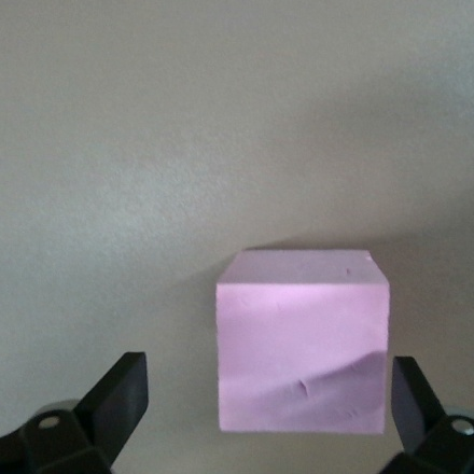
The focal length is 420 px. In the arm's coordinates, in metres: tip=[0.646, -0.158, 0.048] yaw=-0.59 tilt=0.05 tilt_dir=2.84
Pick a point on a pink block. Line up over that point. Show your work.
Pink block: pixel (304, 342)
Going straight down, the gripper lands at: (270, 377)
Offset right in the image: about 0.014 m
Offset up in the image: about 0.018 m
Image right, in the arm's axes = (cos(yaw), sin(yaw)) = (cos(-0.59), sin(-0.59)) = (0.831, -0.556)
Image up, in the arm's axes = (-sin(yaw), cos(yaw)) = (0.556, 0.831)
Move = offset right * image right + offset up * image up = 0.014 * (0.831, -0.556) + 0.018 * (0.556, 0.831) = (0.022, 0.007) m
Goal = tip + move = (0.646, -0.158) + (0.022, 0.007) = (0.668, -0.151) m
Distance to move = sqrt(0.022^2 + 0.007^2) = 0.023 m
Already lined up (within 0.02 m)? 0.023 >= 0.02, so no
